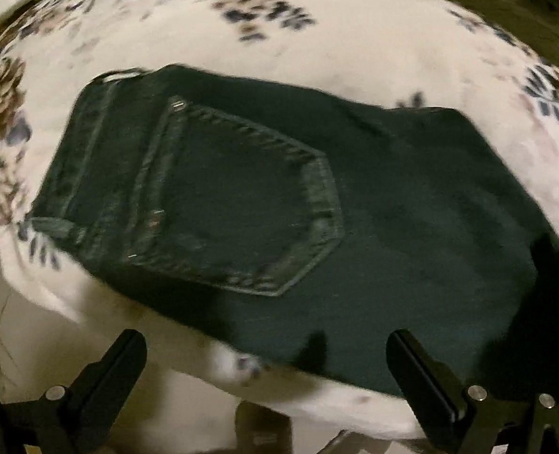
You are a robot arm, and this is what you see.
Question: Please tell me the depth of the point at (x=57, y=218) as seen from the camera.
Answer: 0.160 m.

Question: Is the point at (x=387, y=63) more distant from the camera than 0.4 m?
Answer: No.

Question: Tell me how far into the scene the point at (x=321, y=124) sits, measured from the camera.
Answer: 0.168 m.

Question: I'm trying to figure out if the point at (x=297, y=382) or the point at (x=421, y=70) is closer to the camera. Which?
Answer: The point at (x=297, y=382).

Question: Between the point at (x=330, y=339) and the point at (x=209, y=55), what's closest to the camera?
Answer: The point at (x=330, y=339).

